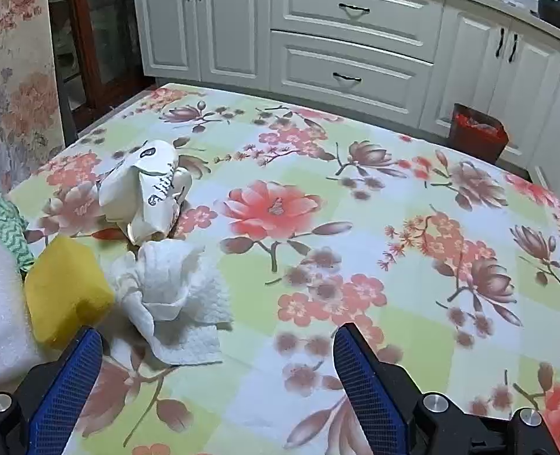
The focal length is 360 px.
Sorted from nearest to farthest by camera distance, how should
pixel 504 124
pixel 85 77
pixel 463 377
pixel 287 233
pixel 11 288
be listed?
pixel 11 288 < pixel 463 377 < pixel 287 233 < pixel 504 124 < pixel 85 77

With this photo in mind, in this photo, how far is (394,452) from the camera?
0.217ft

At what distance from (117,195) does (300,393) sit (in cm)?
17.5

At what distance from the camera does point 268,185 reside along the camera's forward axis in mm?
307

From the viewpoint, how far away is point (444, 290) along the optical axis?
0.237 m

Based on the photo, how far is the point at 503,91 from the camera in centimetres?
124.2

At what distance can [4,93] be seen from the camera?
435 millimetres

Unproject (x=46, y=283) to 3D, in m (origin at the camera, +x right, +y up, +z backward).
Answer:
(-0.131, -0.032, -0.170)

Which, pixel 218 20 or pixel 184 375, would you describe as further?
pixel 218 20

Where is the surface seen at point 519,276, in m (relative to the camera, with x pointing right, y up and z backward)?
(0.206, -0.038, -0.253)

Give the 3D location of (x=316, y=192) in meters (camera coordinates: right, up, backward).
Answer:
(0.031, 0.029, -0.304)

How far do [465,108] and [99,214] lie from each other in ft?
5.059

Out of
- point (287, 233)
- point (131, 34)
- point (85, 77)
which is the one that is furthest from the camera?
point (131, 34)

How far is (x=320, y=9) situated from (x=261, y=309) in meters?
1.479

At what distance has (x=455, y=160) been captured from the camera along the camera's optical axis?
0.371m

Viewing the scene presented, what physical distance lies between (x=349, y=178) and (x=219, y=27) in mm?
1526

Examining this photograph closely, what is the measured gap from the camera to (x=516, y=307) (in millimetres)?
230

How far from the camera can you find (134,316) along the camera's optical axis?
17.5 centimetres

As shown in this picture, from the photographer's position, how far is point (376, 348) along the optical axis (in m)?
0.202

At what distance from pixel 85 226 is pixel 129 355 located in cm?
12.5

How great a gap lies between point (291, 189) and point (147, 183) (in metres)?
0.123

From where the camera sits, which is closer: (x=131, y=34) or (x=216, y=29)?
(x=216, y=29)
